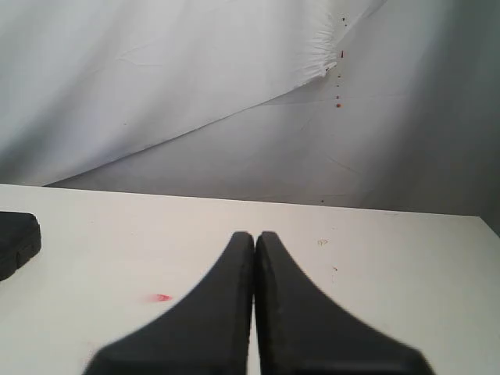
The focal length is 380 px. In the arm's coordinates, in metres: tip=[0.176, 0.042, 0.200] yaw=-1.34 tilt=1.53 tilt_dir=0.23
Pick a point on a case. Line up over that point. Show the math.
Case: pixel (17, 241)
Where the gripper would land: below the image
Offset right in the image ≈ -0.273 m
Offset up in the image ≈ 0.304 m
Image right, in the arm's axes = (cos(yaw), sin(yaw)) = (cos(-1.34), sin(-1.34)) = (0.229, -0.973)
Image up, in the arm's axes = (-sin(yaw), cos(yaw)) = (0.973, 0.229)
Move = offset right × image right + offset up × image up = -0.273 × (0.229, -0.973) + 0.304 × (0.973, 0.229) = (0.233, 0.335) m
Goal = tip + move = (0.176, 0.042) + (0.233, 0.335) = (0.409, 0.377) m
Length of the move = √(0.233² + 0.335²) = 0.408 m
Lined up before the move (within 0.02 m)? 0.408 ≥ 0.02, so no
